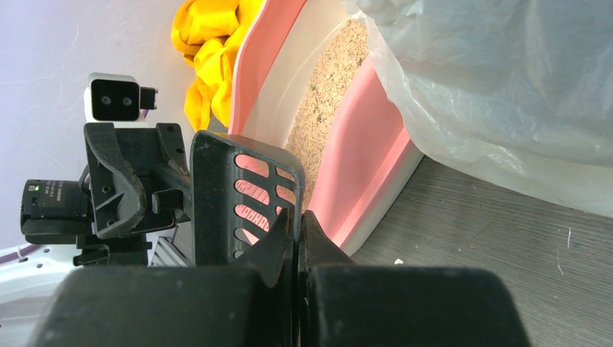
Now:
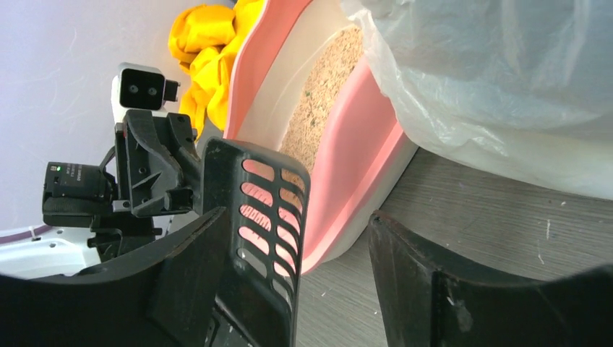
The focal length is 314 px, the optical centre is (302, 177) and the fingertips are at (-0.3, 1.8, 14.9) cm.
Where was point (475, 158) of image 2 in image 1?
[490, 175]
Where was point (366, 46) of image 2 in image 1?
[372, 47]
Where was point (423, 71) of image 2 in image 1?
[433, 81]
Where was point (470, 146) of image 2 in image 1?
[484, 163]
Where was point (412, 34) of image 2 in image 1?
[420, 46]
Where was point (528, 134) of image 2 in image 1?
[553, 160]
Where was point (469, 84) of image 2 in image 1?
[484, 100]
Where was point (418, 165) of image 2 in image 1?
[428, 164]
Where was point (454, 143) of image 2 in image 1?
[467, 158]
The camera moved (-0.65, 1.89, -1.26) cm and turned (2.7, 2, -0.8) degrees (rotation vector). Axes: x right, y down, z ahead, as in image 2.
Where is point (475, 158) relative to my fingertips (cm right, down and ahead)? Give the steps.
Same point in image 1: (490, 175)
Lens distortion: small
Corrected for the turn = (490, 175) rotated by (-2.7, -2, 0.8) degrees = (475, 192)
Parallax in y = 192 - 158 = 34 px
Pixels from centre = 192 - 177 = 15 px
Depth = (focal length * move down - pixels from centre * move ahead) / parallax = (314 * 1.89 - 15 * (-1.26)) / 34 = (593.46 - (-18.9)) / 34 = 612.36 / 34 = 18.0 cm
Right of the camera = (x - centre x) * depth / focal length = (475 - 302) * 18.0 / 314 = 9.9 cm
Down from the camera = (y - centre y) * depth / focal length = (158 - 177) * 18.0 / 314 = -1.1 cm
From the fingertips = (right, down, depth) - fingertips = (9.9, -1.1, 18.0) - (-0.3, 1.8, 14.9) = (10.2, -2.9, 3.1) cm
Would closing now pinch that exact spot? no
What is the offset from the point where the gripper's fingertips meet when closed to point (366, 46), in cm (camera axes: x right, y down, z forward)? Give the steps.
Same point in image 1: (372, 47)
Lens distortion: small
Corrected for the turn = (372, 47) rotated by (-2.7, -2, 0.8) degrees = (361, 66)
Parallax in y = 66 - 46 = 20 px
Pixels from centre = 66 - 177 = -111 px
Depth = (focal length * move down - pixels from centre * move ahead) / parallax = (314 * 1.89 - (-111) * (-1.26)) / 20 = (593.46 - 139.86) / 20 = 453.6 / 20 = 22.7 cm
Right of the camera = (x - centre x) * depth / focal length = (366 - 302) * 22.7 / 314 = 4.6 cm
Down from the camera = (y - centre y) * depth / focal length = (46 - 177) * 22.7 / 314 = -9.5 cm
From the fingertips = (right, down, depth) - fingertips = (4.6, -9.5, 22.7) - (-0.3, 1.8, 14.9) = (4.9, -11.3, 7.8) cm
Would closing now pinch that exact spot? no
